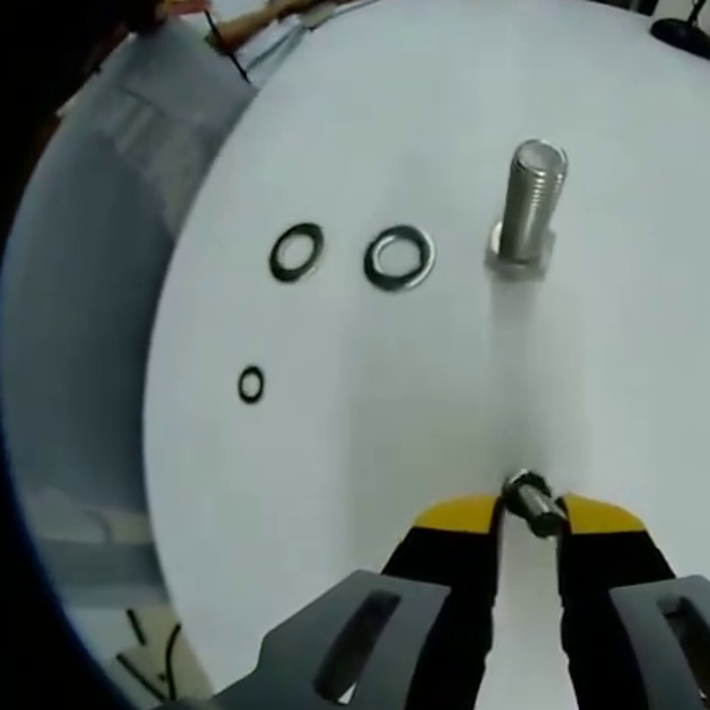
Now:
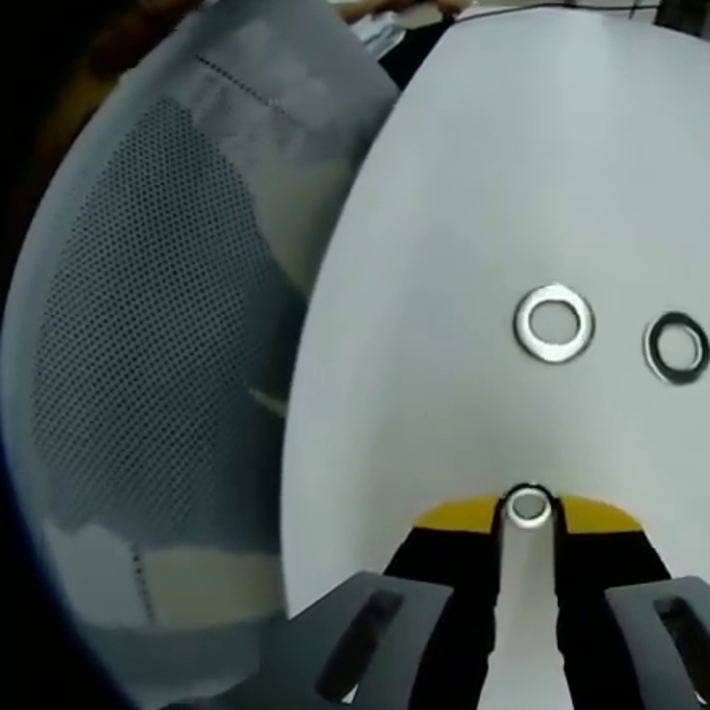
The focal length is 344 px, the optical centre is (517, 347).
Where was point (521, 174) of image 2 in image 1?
[309, 143]
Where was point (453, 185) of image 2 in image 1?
[261, 164]
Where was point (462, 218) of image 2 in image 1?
[260, 187]
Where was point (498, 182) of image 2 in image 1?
[291, 154]
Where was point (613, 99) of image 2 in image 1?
[419, 61]
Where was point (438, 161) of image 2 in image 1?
[259, 147]
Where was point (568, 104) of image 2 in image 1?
[373, 76]
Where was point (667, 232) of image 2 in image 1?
[417, 160]
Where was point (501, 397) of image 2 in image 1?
[257, 315]
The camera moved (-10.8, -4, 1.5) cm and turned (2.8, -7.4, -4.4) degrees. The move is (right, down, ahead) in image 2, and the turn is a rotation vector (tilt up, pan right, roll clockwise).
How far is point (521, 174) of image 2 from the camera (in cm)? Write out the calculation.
In image 1: (309, 143)
Lens distortion: too large to triangulate
Depth by eye: about 17.7 cm
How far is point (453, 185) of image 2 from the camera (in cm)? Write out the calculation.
In image 1: (261, 164)
Lens distortion: too large to triangulate
Depth by eye: about 17.5 cm
